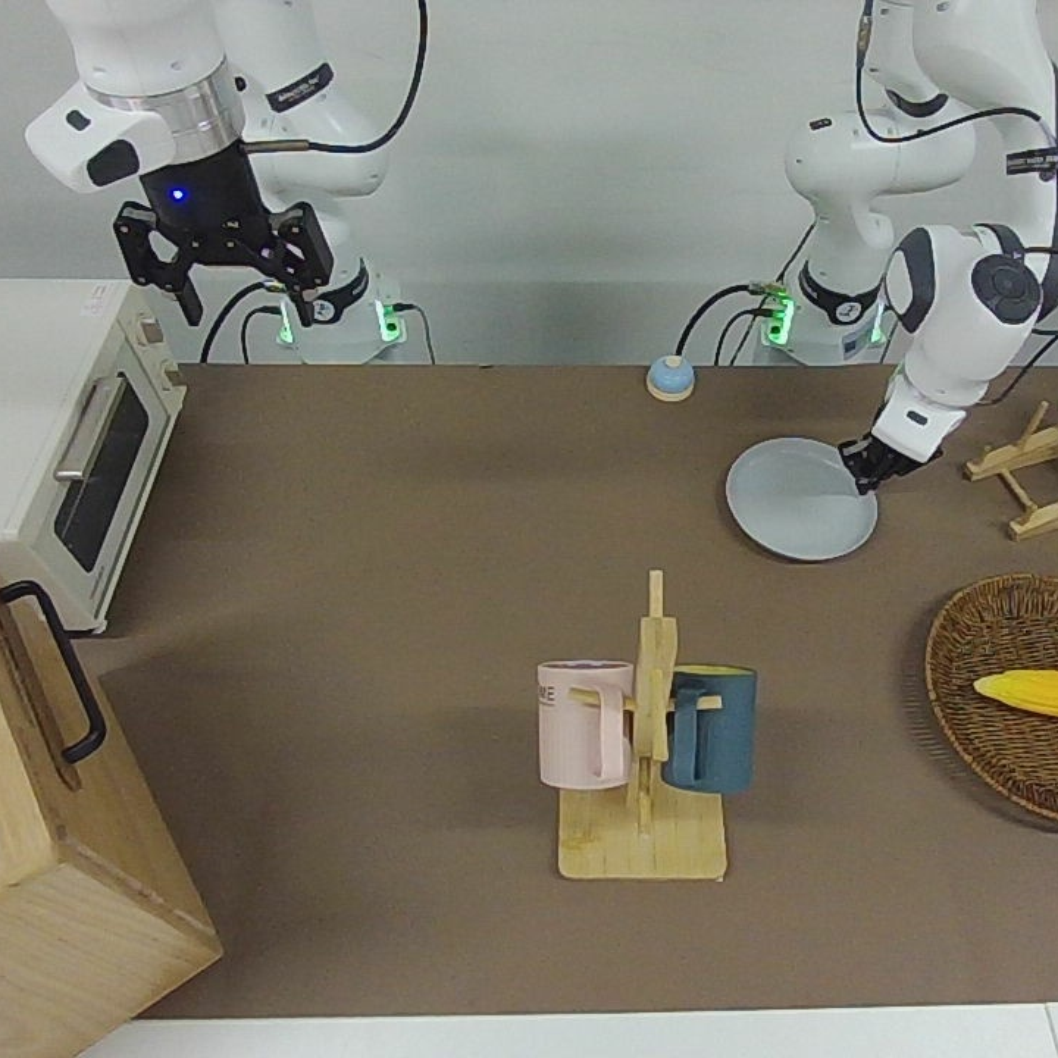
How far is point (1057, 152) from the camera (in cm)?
88.7
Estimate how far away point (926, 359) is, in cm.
89.8
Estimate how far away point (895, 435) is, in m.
0.922
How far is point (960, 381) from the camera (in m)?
0.888
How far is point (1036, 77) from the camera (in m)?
0.855
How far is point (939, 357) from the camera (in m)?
0.877
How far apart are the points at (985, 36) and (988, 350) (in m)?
0.287
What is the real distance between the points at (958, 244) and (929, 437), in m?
0.188
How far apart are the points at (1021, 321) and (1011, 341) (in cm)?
2.2
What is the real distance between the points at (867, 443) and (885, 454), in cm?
2.5
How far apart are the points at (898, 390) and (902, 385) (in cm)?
0.7
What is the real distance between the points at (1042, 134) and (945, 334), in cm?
22.7
